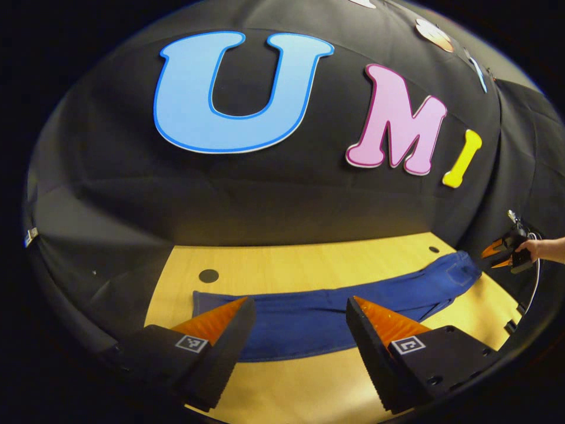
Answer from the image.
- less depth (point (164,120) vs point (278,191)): point (164,120)
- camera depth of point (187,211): 418 millimetres
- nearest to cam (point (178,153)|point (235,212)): point (178,153)
